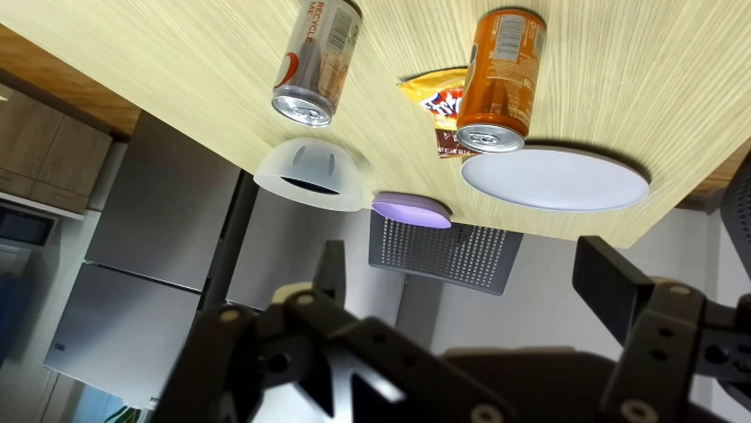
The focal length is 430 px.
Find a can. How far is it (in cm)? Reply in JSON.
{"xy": [317, 59], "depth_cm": 33.3}
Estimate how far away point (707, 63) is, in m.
0.322
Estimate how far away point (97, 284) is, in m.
2.145
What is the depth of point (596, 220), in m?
0.765
